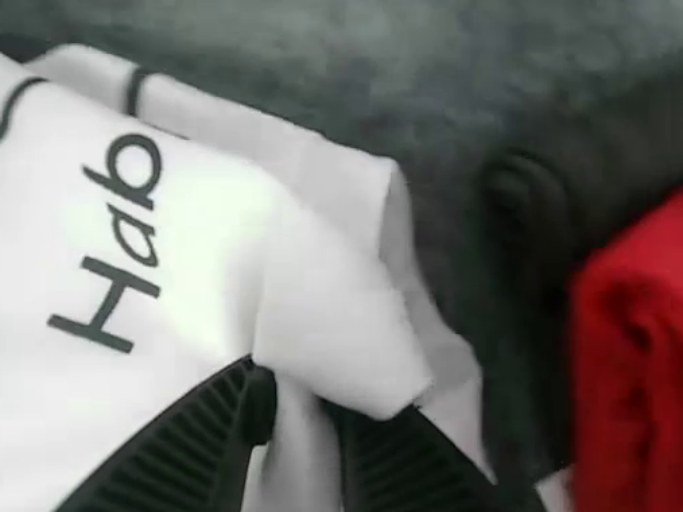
Input: what is distance of the white shirt at (338, 338) to the camera
Answer in cm.
Output: 10 cm
Input: what is distance of the red shirt at (664, 391) to the camera
Answer in cm.
Output: 10 cm
Input: Depth reading at the spot at (342, 360)? Answer in cm.
Output: 10 cm
Input: how far away is the spot at (150, 338) from the camera in this shot
Answer in cm.
Output: 12 cm
Input: i need the depth for the spot at (384, 140)
Answer in cm.
Output: 16 cm
Input: Which is more close to camera, the spot at (239, 68) or the spot at (283, 511)?
Output: The spot at (283, 511)
Input: Please report the distance between the lens and the spot at (328, 286). Answer in cm.
Output: 10 cm
